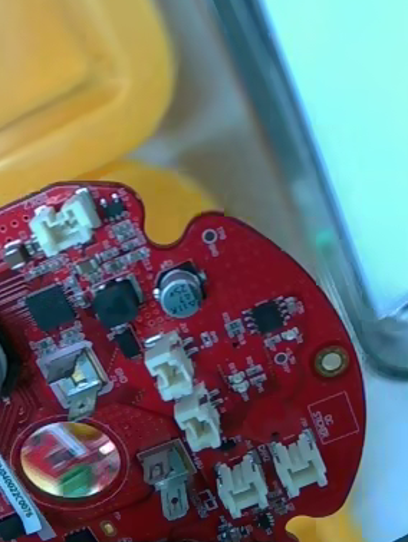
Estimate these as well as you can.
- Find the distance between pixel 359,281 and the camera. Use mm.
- approximately 273 millimeters
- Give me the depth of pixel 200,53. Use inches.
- approximately 8.9 inches
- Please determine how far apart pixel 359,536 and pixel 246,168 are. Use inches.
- approximately 6.6 inches
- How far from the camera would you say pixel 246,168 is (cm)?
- approximately 24.4 centimeters
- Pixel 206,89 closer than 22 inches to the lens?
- yes
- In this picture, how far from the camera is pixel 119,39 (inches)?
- approximately 6.1 inches
